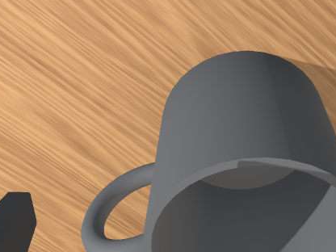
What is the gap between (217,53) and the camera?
214mm

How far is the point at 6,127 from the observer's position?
24.2 centimetres

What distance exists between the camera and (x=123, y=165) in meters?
0.249

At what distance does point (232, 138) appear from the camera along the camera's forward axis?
0.498ft

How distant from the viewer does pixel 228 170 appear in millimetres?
241

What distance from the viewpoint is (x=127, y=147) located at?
0.243 m

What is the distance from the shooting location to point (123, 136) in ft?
0.787

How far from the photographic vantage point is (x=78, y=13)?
0.209 m

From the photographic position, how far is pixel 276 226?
8.52 inches
